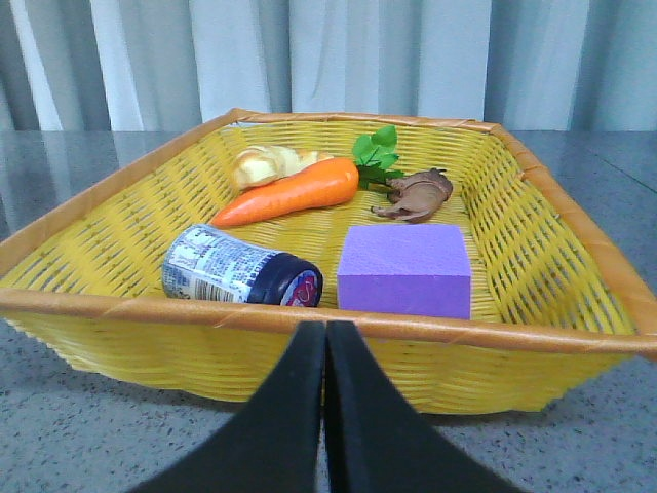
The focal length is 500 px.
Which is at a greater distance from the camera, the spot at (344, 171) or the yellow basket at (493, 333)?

the spot at (344, 171)

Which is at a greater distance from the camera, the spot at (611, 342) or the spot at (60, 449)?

the spot at (60, 449)

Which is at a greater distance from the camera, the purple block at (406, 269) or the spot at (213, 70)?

the spot at (213, 70)

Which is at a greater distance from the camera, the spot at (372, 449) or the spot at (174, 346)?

the spot at (174, 346)

